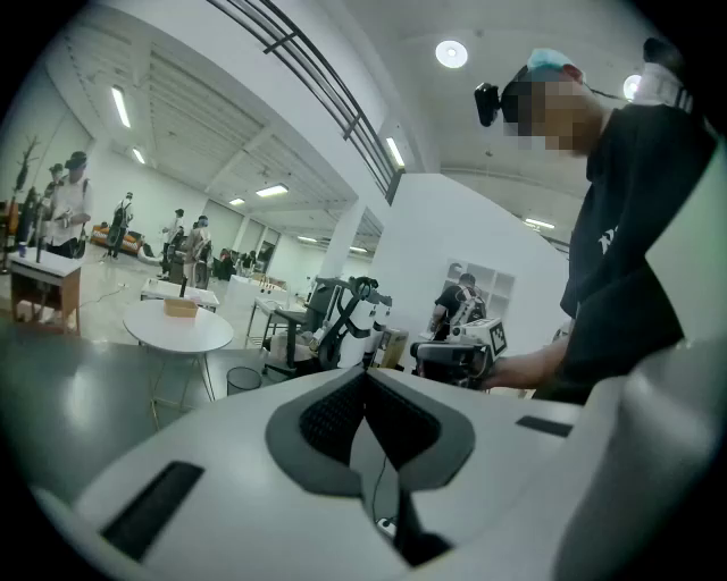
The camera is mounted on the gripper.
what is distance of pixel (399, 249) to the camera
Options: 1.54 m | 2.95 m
2.95 m
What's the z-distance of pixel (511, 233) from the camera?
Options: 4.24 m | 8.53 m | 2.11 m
2.11 m
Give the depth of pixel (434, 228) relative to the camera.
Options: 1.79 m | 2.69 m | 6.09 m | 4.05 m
2.69 m
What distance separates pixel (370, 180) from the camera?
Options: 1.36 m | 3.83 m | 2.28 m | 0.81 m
2.28 m
